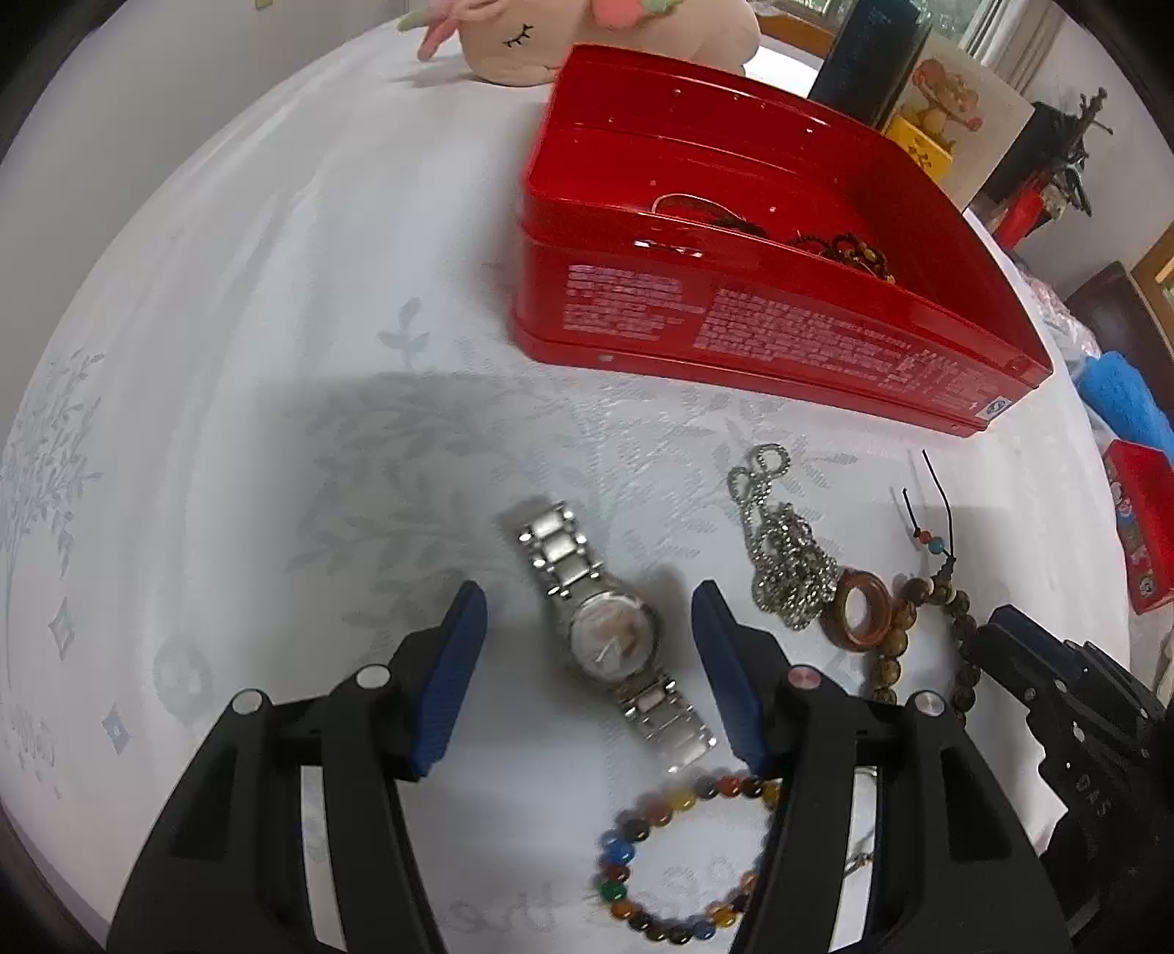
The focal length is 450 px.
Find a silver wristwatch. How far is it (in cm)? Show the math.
Position in the image: (609, 630)
Opposite edges: (579, 669), (651, 609)
Size in the image = sqrt((651 - 579)**2 + (669 - 609)**2) = 94 px
True size ~ 2.5 cm
Depth = focal length * true size / size in the image = 450 * 2.5 / 94 = 12.0 cm
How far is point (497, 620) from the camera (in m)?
0.12
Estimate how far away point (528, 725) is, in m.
0.11
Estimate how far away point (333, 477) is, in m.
0.13
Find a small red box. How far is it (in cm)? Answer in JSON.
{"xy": [625, 286], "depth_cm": 12.2}
